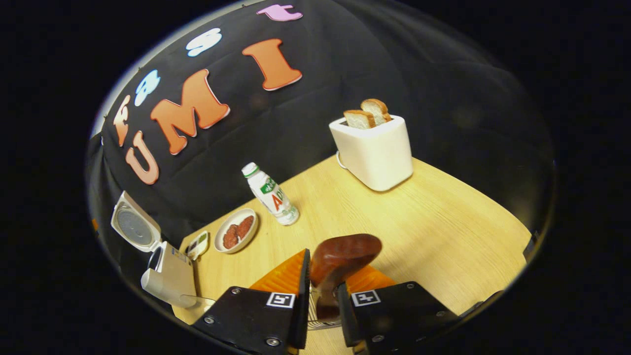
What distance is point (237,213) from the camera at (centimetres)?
It's about 52.4cm away.
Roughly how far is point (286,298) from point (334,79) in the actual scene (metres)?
Around 0.756m, point to point.
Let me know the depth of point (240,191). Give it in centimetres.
Around 68.3cm.
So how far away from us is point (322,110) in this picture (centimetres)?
Its depth is about 61.3cm.
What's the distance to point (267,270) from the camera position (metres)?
It's 0.289m away.
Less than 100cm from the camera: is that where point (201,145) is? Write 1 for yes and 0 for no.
1
